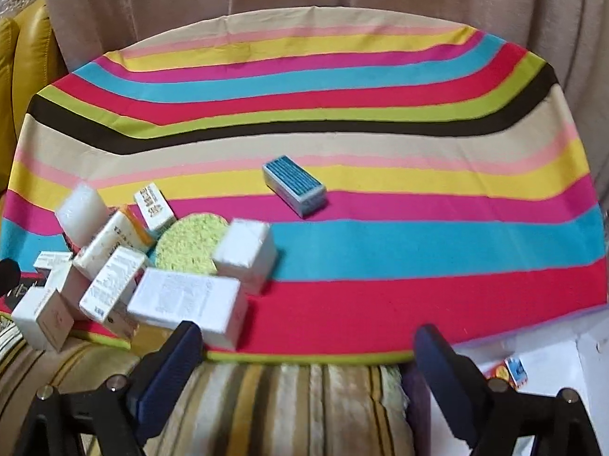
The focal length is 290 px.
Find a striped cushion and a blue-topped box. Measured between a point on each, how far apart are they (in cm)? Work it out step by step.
Striped cushion: pixel (295, 443), depth ≈ 13.2 cm
Blue-topped box: pixel (295, 184), depth ≈ 27.3 cm
Gap across the image ≈ 16.9 cm
Depth gap = 27.3 - 13.2 = 14.1 cm
Straight-line distance = √(gap across the image² + depth gap²) = √(16.9² + 14.1²) = 22.0 cm
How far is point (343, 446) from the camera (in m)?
0.134
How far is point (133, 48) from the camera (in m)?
0.464
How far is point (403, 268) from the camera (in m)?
0.241
